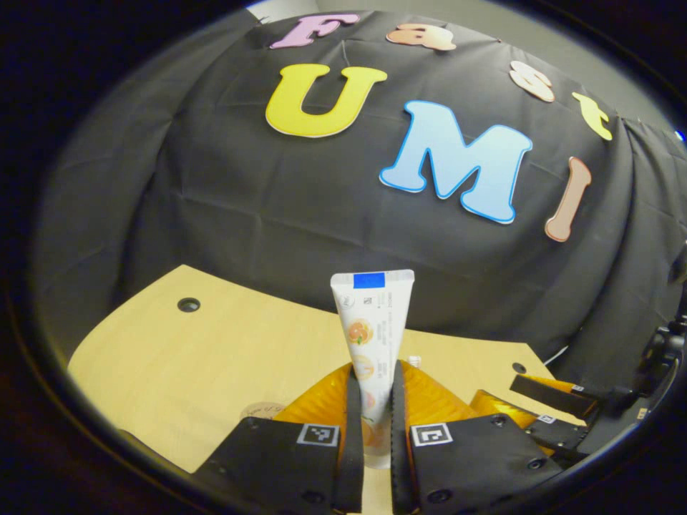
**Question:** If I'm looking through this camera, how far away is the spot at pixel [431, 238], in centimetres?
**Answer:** It's about 61.8 cm away.

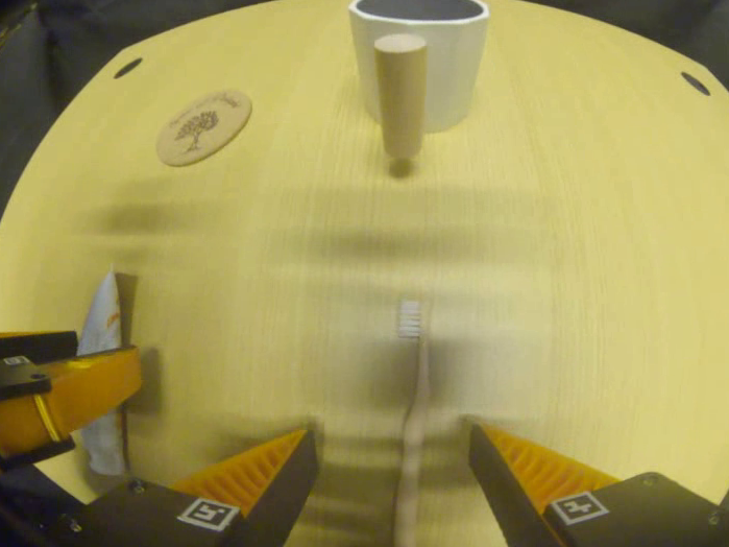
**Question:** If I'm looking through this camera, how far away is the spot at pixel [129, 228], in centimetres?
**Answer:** It's about 22.1 cm away.

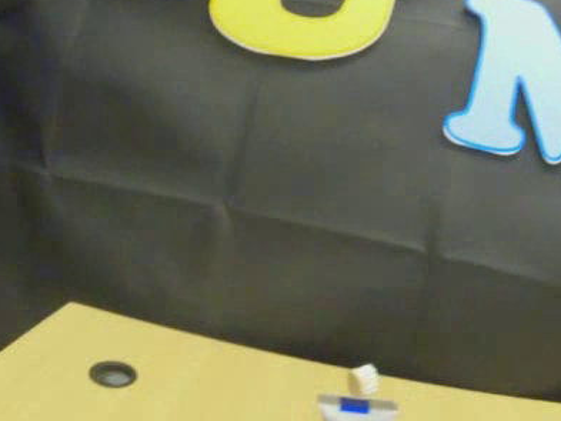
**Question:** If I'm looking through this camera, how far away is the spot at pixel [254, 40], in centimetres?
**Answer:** It's about 78.8 cm away.

